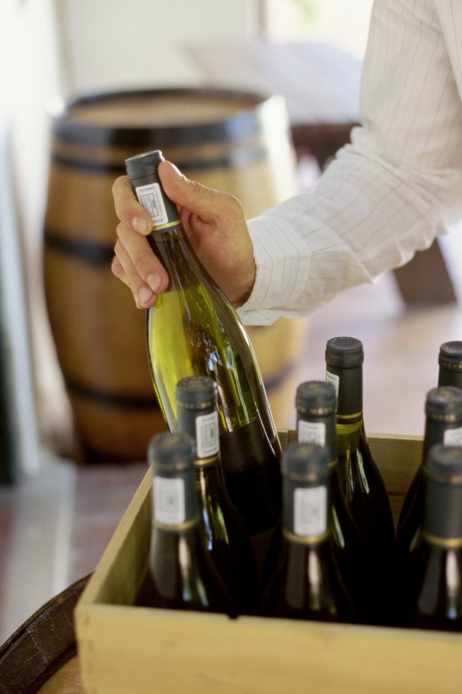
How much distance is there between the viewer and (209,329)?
84 cm

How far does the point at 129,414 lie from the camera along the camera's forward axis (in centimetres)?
211

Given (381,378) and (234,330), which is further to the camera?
(381,378)

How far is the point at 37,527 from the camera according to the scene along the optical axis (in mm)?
2144

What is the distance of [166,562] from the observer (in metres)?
0.59

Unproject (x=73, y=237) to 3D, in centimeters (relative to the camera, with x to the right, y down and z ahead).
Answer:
(-37, -26, 194)

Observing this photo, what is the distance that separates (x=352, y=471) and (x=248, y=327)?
1208 millimetres

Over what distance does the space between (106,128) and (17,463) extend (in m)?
0.99

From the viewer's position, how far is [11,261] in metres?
2.22

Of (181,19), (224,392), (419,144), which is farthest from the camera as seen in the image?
(181,19)

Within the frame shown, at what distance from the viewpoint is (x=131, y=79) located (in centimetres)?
471

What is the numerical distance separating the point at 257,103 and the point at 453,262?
171cm

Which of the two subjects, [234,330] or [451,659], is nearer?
[451,659]

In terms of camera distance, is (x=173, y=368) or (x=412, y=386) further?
(x=412, y=386)

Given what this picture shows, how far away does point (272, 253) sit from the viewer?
89 cm

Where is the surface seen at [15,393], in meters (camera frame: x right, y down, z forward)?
(-0.59, 0.13, 2.26)

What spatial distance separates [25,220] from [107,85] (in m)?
2.54

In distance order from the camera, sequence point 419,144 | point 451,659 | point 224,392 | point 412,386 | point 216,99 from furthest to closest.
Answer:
1. point 412,386
2. point 216,99
3. point 419,144
4. point 224,392
5. point 451,659

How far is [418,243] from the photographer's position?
104cm

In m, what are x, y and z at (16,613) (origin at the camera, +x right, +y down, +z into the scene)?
(-0.47, 0.58, 1.82)

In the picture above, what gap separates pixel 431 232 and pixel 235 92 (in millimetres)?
1185

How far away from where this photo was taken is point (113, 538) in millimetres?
596

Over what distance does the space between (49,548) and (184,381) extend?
1588 millimetres
